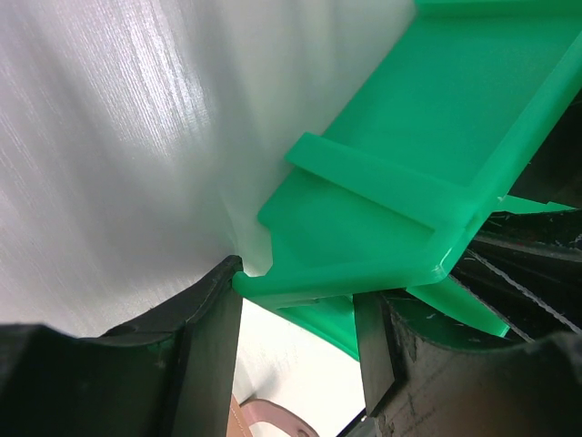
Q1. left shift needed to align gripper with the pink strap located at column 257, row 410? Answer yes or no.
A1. yes

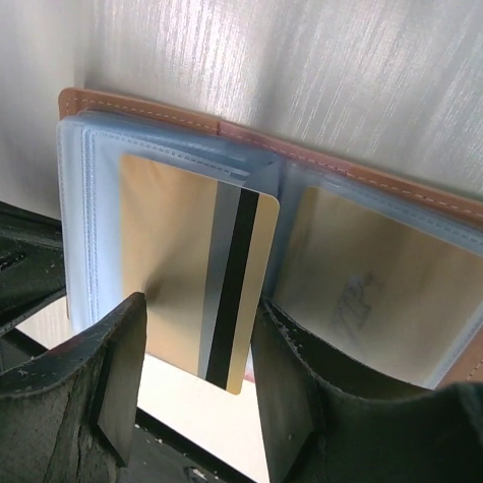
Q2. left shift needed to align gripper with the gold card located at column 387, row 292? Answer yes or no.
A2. no

